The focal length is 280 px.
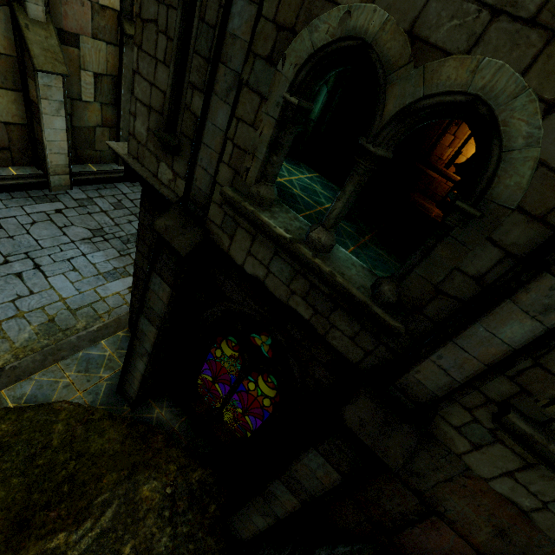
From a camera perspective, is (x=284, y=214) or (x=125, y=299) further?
(x=125, y=299)

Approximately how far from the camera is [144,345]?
5641 millimetres

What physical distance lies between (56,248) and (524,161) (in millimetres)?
12111

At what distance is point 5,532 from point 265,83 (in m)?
7.50

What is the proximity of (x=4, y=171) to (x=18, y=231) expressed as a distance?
3037mm

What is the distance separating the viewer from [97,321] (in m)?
8.34

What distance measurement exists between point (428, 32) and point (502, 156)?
1068 millimetres

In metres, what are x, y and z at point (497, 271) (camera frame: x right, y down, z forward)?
(1.84, -0.05, 2.32)

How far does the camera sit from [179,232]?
4.15 meters

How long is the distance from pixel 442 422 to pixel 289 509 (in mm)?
2883

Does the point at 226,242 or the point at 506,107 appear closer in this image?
the point at 506,107

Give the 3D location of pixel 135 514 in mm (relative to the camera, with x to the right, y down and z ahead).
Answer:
(-2680, 4484, 5246)

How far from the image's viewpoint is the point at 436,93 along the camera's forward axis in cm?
214

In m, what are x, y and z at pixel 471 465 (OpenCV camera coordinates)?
(2.14, 2.07, 3.07)

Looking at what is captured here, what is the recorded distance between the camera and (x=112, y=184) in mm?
13445

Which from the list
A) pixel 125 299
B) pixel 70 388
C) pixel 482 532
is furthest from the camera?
pixel 125 299

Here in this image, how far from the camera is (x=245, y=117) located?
3150 millimetres

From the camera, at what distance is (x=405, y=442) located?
3014mm

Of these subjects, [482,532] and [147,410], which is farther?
[147,410]

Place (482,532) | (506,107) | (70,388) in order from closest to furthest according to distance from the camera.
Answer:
1. (506,107)
2. (482,532)
3. (70,388)

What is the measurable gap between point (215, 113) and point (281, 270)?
82.4 inches

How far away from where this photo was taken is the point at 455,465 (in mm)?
3188

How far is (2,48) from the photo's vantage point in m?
8.70
